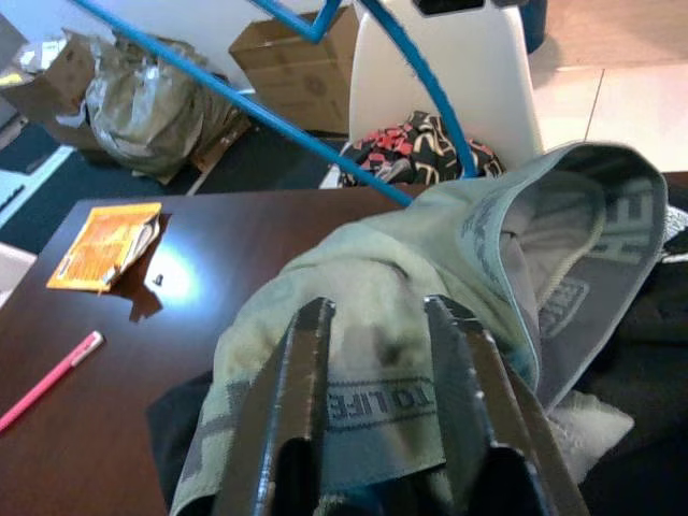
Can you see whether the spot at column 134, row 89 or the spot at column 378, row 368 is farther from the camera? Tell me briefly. The spot at column 134, row 89.
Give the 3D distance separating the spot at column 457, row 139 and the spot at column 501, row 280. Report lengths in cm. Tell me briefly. roughly 14.5 cm
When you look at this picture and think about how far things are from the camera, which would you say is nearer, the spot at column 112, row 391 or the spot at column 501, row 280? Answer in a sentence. The spot at column 501, row 280 is the nearer one.
